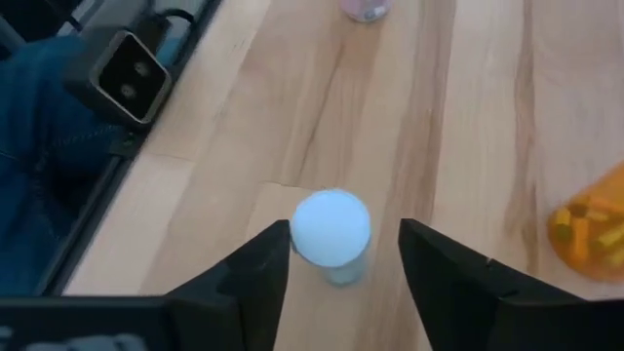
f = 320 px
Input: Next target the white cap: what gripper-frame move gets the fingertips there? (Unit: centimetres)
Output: 0.5 centimeters to the left, 0.7 centimeters up and 0.6 centimeters back in the hand's frame.
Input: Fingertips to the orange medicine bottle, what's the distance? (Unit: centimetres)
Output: The gap is 11.2 centimeters.
